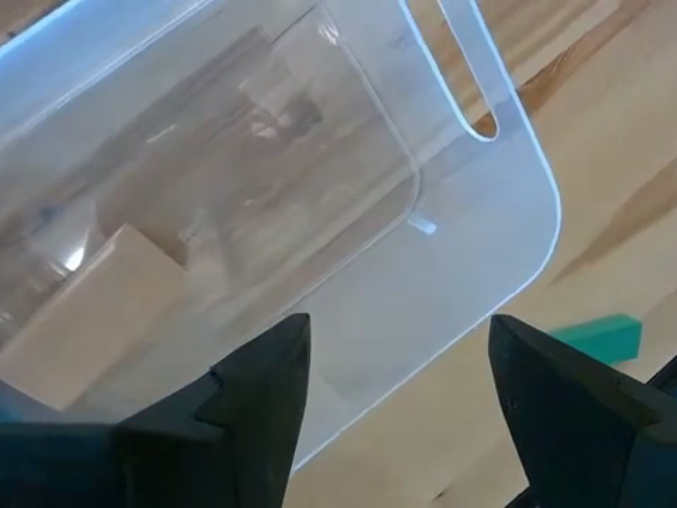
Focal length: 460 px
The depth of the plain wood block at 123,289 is 16.1 cm.
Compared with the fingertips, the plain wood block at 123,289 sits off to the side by 9.6 cm to the left.
